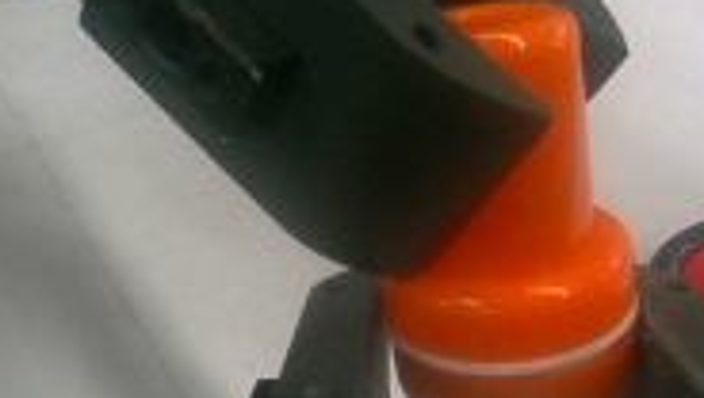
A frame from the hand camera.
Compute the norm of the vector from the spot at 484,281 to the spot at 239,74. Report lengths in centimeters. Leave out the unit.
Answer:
2.6
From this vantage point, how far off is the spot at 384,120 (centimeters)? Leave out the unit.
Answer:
6.8
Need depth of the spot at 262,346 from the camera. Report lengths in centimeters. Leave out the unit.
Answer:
18.2
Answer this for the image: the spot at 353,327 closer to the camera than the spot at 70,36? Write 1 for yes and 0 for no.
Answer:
1
